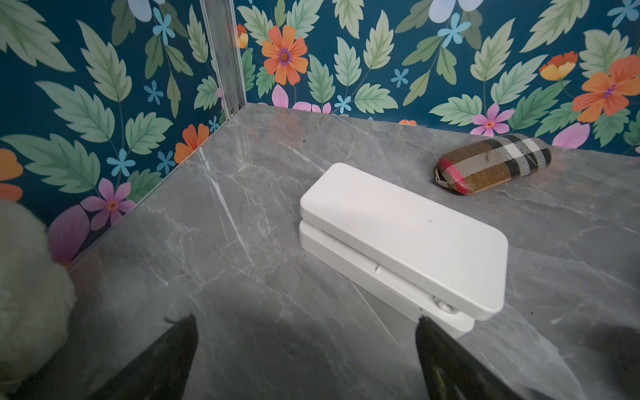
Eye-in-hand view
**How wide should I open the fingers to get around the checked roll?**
Approximately 55 mm

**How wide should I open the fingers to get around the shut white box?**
Approximately 85 mm

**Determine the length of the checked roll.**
Approximately 147 mm

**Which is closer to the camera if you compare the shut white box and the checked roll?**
The shut white box

